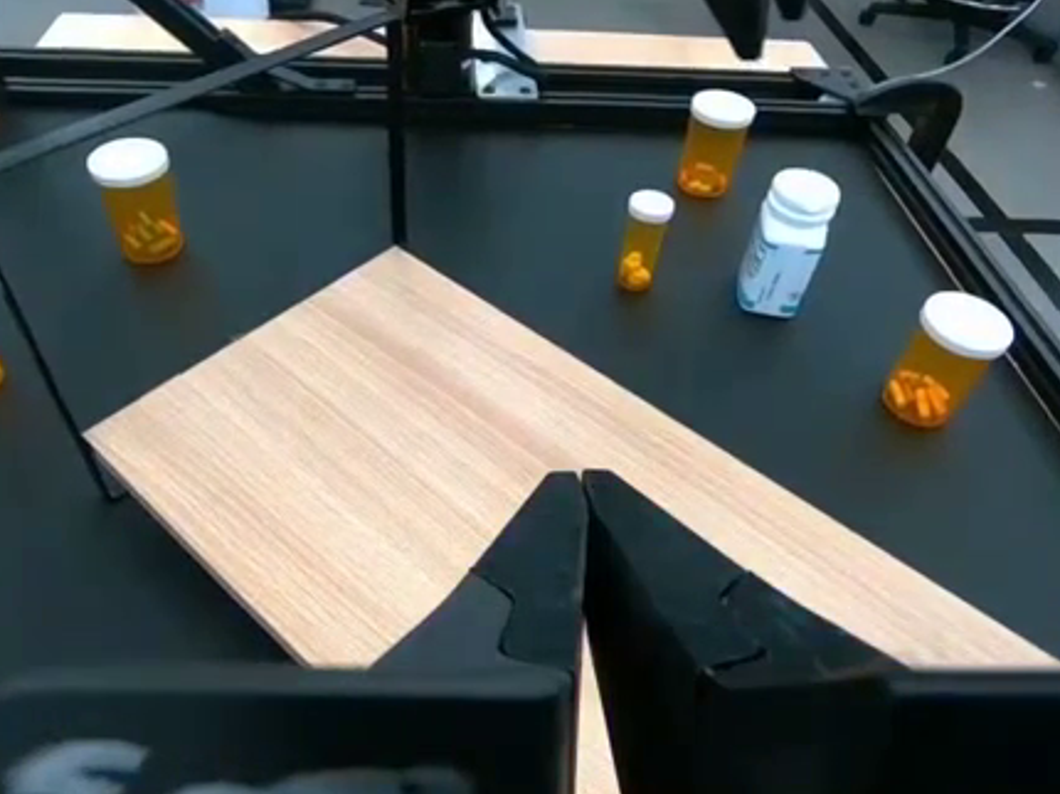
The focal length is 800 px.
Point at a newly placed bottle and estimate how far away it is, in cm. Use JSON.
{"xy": [804, 191], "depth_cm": 46.8}
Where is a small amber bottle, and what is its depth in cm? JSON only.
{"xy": [652, 208], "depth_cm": 48.2}
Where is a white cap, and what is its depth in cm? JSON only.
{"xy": [970, 326], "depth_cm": 41.6}
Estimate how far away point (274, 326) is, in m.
0.413
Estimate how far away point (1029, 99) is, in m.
2.711
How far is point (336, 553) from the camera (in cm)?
32.4
